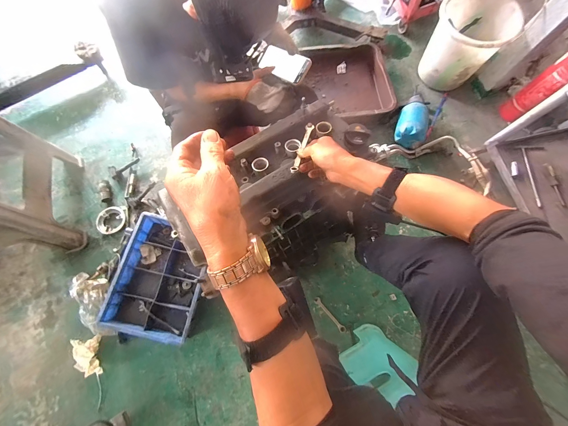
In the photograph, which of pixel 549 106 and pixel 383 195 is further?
pixel 549 106

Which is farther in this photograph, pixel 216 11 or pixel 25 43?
pixel 25 43

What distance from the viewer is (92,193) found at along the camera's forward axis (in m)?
1.092

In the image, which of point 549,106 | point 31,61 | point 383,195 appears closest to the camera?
point 383,195

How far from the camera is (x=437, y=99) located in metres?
1.253

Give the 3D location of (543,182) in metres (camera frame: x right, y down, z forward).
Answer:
(1.062, -0.123, 1.004)

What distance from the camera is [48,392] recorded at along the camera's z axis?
2.914 feet

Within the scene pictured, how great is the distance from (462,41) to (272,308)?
1360 millimetres

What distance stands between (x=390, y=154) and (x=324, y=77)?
51.4cm

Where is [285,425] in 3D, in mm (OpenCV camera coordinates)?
(2, 194, 223)

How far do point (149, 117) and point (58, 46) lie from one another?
0.925 meters

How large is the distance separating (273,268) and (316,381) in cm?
52.3

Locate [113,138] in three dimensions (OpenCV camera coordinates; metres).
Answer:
(-0.800, -0.349, 1.149)

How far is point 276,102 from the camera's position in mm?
711

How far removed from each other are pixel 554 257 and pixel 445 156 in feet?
3.582

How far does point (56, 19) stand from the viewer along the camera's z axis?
1.607 metres

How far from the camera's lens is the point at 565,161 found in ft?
3.492

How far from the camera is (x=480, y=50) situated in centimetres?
102.9

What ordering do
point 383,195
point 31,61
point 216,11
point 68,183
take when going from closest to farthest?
point 383,195, point 216,11, point 68,183, point 31,61

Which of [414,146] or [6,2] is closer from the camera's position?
[414,146]

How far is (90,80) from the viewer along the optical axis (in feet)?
4.137

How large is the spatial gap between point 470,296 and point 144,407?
111.0 cm

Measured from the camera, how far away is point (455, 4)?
3.544 ft
